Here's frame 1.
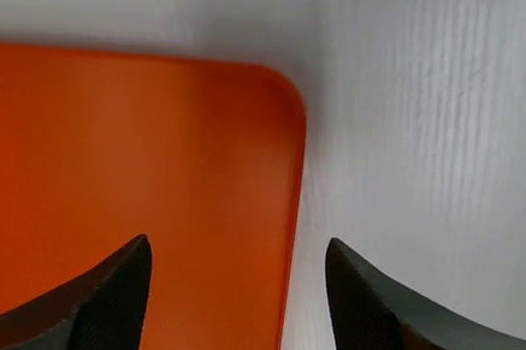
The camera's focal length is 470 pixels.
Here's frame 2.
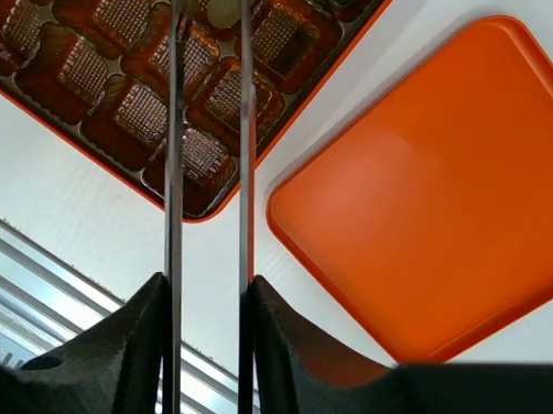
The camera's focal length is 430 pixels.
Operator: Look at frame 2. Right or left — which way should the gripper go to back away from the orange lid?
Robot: Left.
